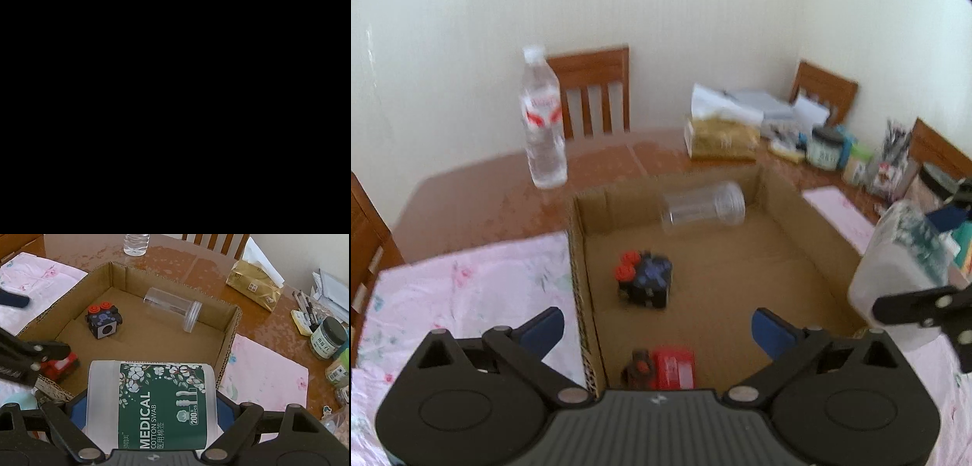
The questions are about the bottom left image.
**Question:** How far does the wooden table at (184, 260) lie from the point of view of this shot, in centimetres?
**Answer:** ~52cm

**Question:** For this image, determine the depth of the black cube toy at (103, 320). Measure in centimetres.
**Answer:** ~31cm

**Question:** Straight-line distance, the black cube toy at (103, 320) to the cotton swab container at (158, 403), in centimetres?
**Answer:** ~22cm

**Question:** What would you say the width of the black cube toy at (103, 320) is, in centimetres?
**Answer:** ~5cm

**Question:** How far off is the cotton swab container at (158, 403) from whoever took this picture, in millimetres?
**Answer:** ~113mm

